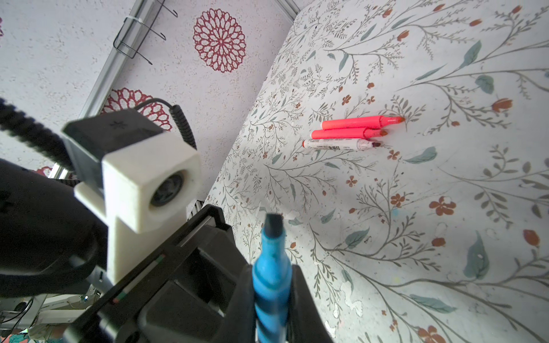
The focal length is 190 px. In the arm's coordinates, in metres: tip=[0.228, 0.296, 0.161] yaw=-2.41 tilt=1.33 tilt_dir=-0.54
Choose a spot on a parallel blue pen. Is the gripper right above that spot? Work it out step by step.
Parallel blue pen: at (271, 274)
Where the gripper would land: (398, 305)
Offset right in the picture ≈ 0.025 m, after correcting for the viewing angle (in raw pixels, the point is left of the landing spot)
Offset up in the picture ≈ -0.008 m, after correcting for the viewing angle (in raw pixels, the point is above the landing spot)
Picture right, in the arm's axes = (cos(yaw), sin(yaw)) = (cos(-2.41), sin(-2.41)) = (-0.744, -0.668)
Picture up, in the arm's axes = (-sin(yaw), cos(yaw)) = (0.668, -0.744)
Move = offset right * picture right + offset up * picture up = 0.025 * (-0.744, -0.668) + (-0.008) * (0.668, -0.744) = (-0.024, -0.011) m
New position = tip + move = (0.228, 0.296) + (-0.024, -0.011) = (0.204, 0.285) m
Length of the move = sqrt((-0.024)^2 + (-0.011)^2) = 0.026 m
Lined up (within 0.02 m)? 0.026 >= 0.02, so no
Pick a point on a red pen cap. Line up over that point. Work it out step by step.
Red pen cap: at (376, 122)
Where the gripper would land: (398, 305)
Offset right in the picture ≈ 0.055 m, after correcting for the viewing angle (in raw pixels, the point is left of the landing spot)
Offset up in the picture ≈ 0.169 m
Picture right, in the arm's axes = (cos(yaw), sin(yaw)) = (cos(-2.41), sin(-2.41)) = (-0.744, -0.668)
Picture up, in the arm's axes = (-sin(yaw), cos(yaw)) = (0.668, -0.744)
Move = offset right * picture right + offset up * picture up = 0.055 * (-0.744, -0.668) + 0.169 * (0.668, -0.744) = (0.072, -0.162) m
New position = tip + move = (0.228, 0.296) + (0.072, -0.162) = (0.300, 0.134) m
Length of the move = sqrt(0.072^2 + (-0.162)^2) = 0.177 m
Lined up before the move (within 0.02 m)? 0.177 >= 0.02, so no
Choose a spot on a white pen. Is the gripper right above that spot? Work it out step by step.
White pen: at (357, 144)
Where the gripper would land: (398, 305)
Offset right in the picture ≈ 0.025 m, after correcting for the viewing angle (in raw pixels, the point is left of the landing spot)
Offset up in the picture ≈ 0.155 m
Picture right, in the arm's axes = (cos(yaw), sin(yaw)) = (cos(-2.41), sin(-2.41)) = (-0.744, -0.668)
Picture up, in the arm's axes = (-sin(yaw), cos(yaw)) = (0.668, -0.744)
Move = offset right * picture right + offset up * picture up = 0.025 * (-0.744, -0.668) + 0.155 * (0.668, -0.744) = (0.085, -0.132) m
New position = tip + move = (0.228, 0.296) + (0.085, -0.132) = (0.313, 0.164) m
Length of the move = sqrt(0.085^2 + (-0.132)^2) = 0.157 m
Lined up (within 0.02 m)? 0.157 >= 0.02, so no
